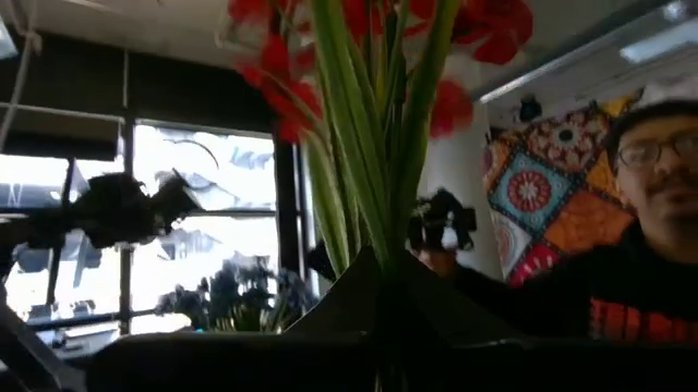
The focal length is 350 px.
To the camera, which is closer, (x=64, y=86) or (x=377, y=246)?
(x=377, y=246)

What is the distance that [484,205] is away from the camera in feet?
6.583

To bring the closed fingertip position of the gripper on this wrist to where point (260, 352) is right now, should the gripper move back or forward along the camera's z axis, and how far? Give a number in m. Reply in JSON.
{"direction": "back", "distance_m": 0.075}

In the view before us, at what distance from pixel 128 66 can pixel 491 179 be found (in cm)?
308.0

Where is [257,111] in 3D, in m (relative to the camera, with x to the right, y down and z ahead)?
(-0.968, -0.901, 3.619)

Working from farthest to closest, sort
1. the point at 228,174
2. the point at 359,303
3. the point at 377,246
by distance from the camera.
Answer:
the point at 228,174
the point at 377,246
the point at 359,303

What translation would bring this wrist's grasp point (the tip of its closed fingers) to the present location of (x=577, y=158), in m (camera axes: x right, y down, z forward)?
(1.033, -0.208, 1.510)

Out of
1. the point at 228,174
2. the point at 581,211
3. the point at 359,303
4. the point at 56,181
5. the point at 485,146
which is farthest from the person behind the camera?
the point at 228,174

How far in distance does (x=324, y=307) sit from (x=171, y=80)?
3.698m

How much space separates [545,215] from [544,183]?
156mm

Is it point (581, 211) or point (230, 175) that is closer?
point (581, 211)

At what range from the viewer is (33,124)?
102.98 inches

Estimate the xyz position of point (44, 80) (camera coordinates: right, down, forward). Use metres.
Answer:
(-2.361, -0.915, 2.676)

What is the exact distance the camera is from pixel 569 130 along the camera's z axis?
165.8 centimetres

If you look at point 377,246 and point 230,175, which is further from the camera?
point 230,175

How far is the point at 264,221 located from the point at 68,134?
5.651 ft

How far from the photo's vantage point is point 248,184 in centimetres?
348.9

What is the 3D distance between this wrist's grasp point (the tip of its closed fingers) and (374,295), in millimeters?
39

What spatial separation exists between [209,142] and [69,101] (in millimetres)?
1080

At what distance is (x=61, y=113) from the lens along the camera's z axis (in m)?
2.721

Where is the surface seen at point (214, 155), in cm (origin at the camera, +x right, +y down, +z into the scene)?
(-130.7, -41.8, 333.7)

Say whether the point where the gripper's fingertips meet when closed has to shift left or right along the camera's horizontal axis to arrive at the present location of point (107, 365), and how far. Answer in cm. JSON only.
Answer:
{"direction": "left", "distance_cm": 3.5}

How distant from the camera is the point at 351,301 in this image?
6.8cm

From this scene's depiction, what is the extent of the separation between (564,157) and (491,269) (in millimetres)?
688

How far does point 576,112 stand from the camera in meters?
1.646

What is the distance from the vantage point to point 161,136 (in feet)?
10.178

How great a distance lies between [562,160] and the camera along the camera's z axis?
1672mm
